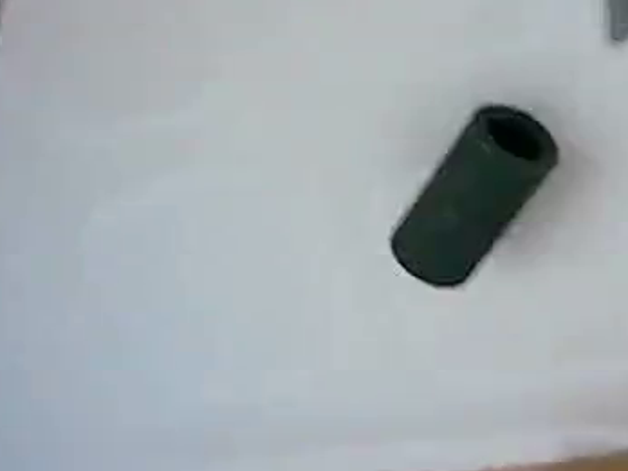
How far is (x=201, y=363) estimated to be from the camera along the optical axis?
0.834 ft

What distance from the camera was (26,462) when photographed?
0.240 metres

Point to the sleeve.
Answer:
(473,195)

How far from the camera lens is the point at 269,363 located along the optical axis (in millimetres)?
255

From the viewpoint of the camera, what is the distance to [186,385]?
25.4 centimetres

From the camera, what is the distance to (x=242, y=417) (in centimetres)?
25.6

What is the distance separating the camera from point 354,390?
0.254m

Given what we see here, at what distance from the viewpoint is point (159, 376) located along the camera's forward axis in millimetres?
254

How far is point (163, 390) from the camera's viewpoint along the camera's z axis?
254 millimetres
